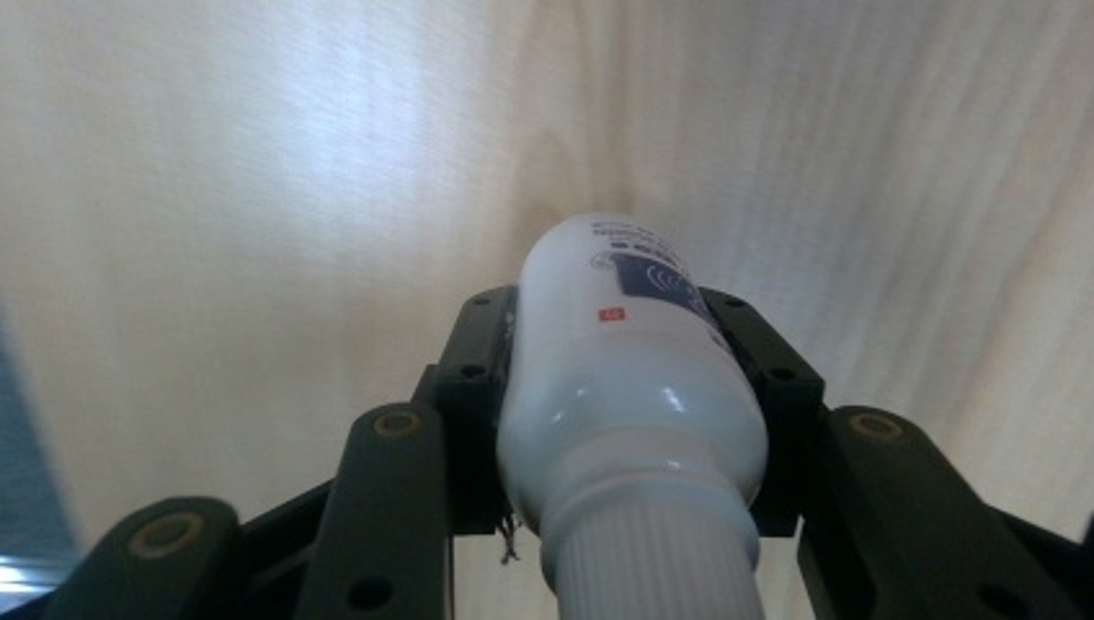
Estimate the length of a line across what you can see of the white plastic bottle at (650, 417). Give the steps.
Physical span: about 3.2 cm
Edge pixels: (501, 417), (759, 417)
Span in the image = 759 - 501 = 258 px
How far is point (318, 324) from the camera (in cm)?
13.3
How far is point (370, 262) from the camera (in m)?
0.128
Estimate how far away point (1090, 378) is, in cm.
14.5
